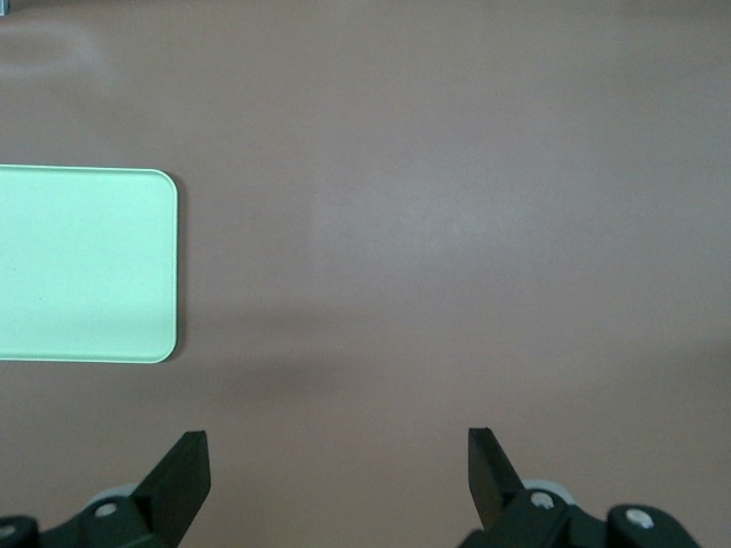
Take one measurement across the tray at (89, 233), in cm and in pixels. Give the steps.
True size ≈ 26.7 cm
Edge pixels: (88, 168), (88, 361)
Size in the image = 361 - 168 = 193 px
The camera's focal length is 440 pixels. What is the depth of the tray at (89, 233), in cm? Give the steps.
Depth = focal length · true size / size in the image = 440 · 26.7 / 193 = 60.9 cm
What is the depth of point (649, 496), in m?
0.634
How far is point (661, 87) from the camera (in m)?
0.605
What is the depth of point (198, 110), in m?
0.600
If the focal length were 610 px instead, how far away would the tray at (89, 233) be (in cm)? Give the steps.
Depth = focal length · true size / size in the image = 610 · 26.7 / 193 = 84.4 cm
